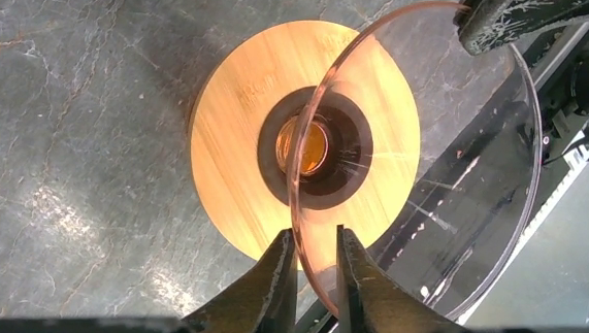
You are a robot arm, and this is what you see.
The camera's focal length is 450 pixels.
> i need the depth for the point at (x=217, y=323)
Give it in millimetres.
Maybe 74 mm.
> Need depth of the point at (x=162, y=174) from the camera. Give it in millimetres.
About 328 mm.
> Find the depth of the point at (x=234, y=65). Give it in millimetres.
Roughly 195 mm.
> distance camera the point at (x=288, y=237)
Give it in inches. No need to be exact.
5 in.
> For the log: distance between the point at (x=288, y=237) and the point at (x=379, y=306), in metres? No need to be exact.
roughly 0.05 m
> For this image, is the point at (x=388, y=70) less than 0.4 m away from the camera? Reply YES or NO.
YES
